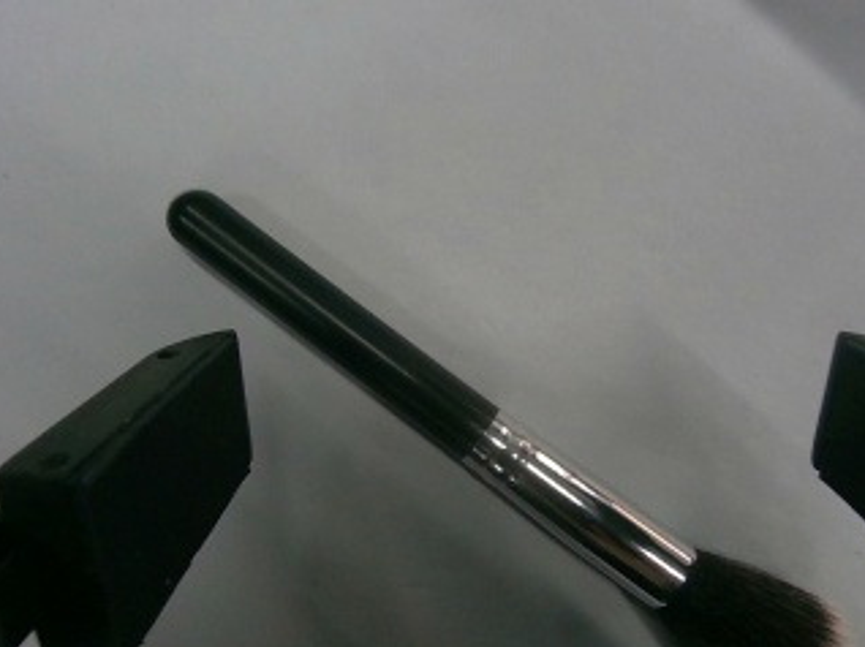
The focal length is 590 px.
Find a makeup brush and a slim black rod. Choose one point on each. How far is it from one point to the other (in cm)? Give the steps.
Makeup brush: at (724, 604), depth ~ 10.8 cm
Slim black rod: at (422, 392), depth ~ 11.1 cm
Offset in the image plane ~ 6.8 cm
Depth offset = 11.1 - 10.8 = 0.3 cm
Distance = sqrt(offset in the image plane**2 + depth offset**2) = sqrt(6.8**2 + 0.3**2) = 6.8 cm
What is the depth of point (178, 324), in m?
0.121
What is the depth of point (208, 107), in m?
0.123
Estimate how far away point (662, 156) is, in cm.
12.4
